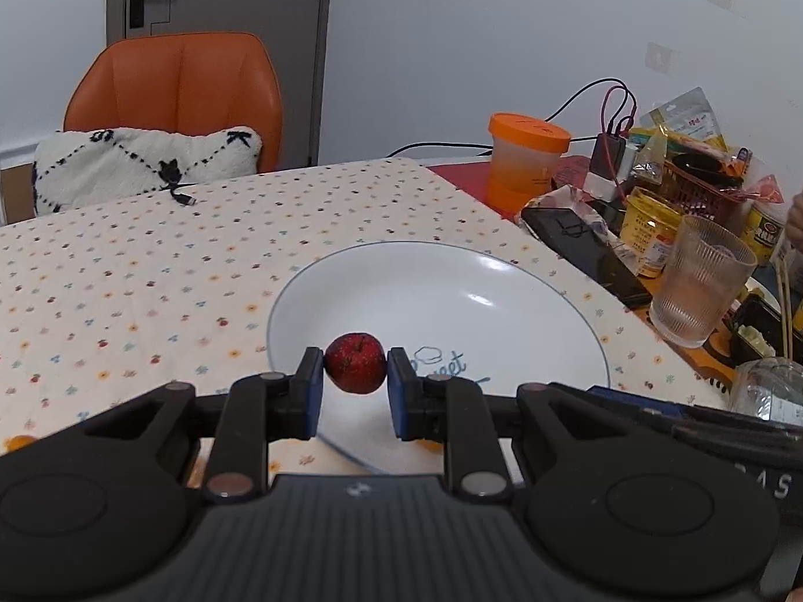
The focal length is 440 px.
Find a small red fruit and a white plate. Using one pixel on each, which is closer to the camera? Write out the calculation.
Small red fruit: pixel (355, 363), depth ≈ 14.2 cm
White plate: pixel (479, 298), depth ≈ 31.4 cm
Depths: 14.2 < 31.4
Closer: small red fruit
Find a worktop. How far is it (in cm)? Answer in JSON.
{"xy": [70, 285], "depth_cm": 30.3}
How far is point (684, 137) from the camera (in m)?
0.532
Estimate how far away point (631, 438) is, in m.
0.064
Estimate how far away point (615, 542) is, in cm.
4.0
